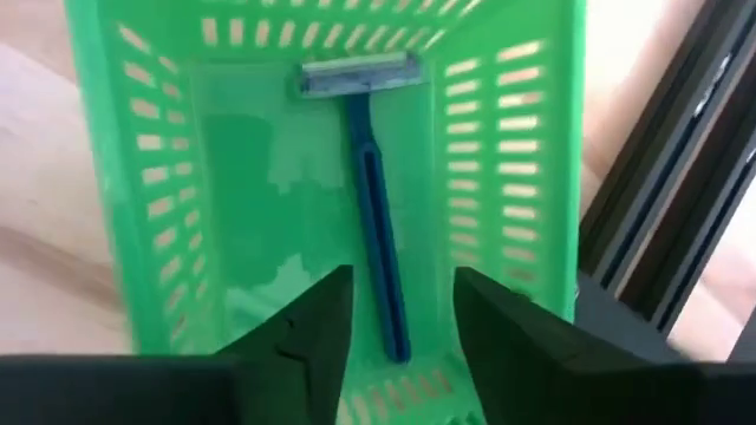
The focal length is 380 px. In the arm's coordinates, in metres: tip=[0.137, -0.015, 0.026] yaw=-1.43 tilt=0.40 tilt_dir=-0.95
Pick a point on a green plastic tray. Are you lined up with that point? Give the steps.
Green plastic tray: at (319, 177)
Spot straight below the gripper: (378, 253)
Gap right in the image ≈ -0.020 m
Gap up in the image ≈ 0.026 m
Image right, in the arm's axes = (cos(yaw), sin(yaw)) = (cos(-1.43), sin(-1.43)) = (0.140, -0.990)
Image up, in the arm's axes = (-sin(yaw), cos(yaw)) = (0.990, 0.140)
Move = gap right × image right + gap up × image up = -0.020 × (0.140, -0.990) + 0.026 × (0.990, 0.140) = (0.023, 0.023) m
Target = tip + move = (0.137, -0.015) + (0.023, 0.023) = (0.160, 0.008) m
Length of the move = √(0.023² + 0.023²) = 0.033 m
Lined up (within 0.02 m)? 0.033 ≥ 0.02, so no
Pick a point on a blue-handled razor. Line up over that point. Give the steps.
Blue-handled razor: at (369, 202)
Spot straight below the gripper: (378, 253)
Gap right in the image ≈ -0.005 m
Gap up in the image ≈ 0.018 m
Image right, in the arm's axes = (cos(yaw), sin(yaw)) = (cos(-1.43), sin(-1.43)) = (0.140, -0.990)
Image up, in the arm's axes = (-sin(yaw), cos(yaw)) = (0.990, 0.140)
Move = gap right × image right + gap up × image up = -0.005 × (0.140, -0.990) + 0.018 × (0.990, 0.140) = (0.017, 0.007) m
Target = tip + move = (0.137, -0.015) + (0.017, 0.007) = (0.154, -0.008) m
Length of the move = √(0.017² + 0.007²) = 0.018 m
Lined up to begin with (within 0.02 m)? 0.018 < 0.02, so yes
